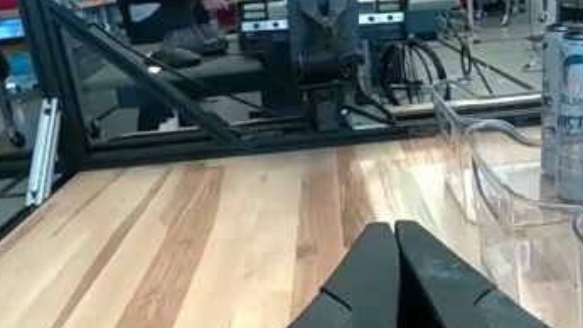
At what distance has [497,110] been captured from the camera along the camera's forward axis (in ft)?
2.63

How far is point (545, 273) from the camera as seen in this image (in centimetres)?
41.1

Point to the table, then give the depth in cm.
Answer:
[191,253], 52.4 cm

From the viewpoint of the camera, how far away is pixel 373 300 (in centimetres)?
7.3

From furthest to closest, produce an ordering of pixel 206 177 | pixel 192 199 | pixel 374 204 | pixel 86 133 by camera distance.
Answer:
pixel 86 133, pixel 206 177, pixel 192 199, pixel 374 204

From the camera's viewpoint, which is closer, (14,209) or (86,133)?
(14,209)

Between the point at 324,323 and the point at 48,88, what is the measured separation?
776mm

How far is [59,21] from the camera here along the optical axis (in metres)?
0.73

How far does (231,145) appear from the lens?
0.79 meters

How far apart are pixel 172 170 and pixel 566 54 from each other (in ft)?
1.67

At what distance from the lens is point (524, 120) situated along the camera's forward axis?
0.77 metres

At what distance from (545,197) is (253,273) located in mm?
293

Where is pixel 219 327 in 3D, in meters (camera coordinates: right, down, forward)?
(-0.051, 0.118, 0.406)

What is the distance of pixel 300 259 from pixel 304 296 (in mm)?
59

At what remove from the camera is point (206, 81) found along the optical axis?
42.78 inches

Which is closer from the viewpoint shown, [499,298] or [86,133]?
[499,298]

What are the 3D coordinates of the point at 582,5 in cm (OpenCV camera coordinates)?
(262.5, -143.0, 473.3)

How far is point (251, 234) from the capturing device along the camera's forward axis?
54.5 cm
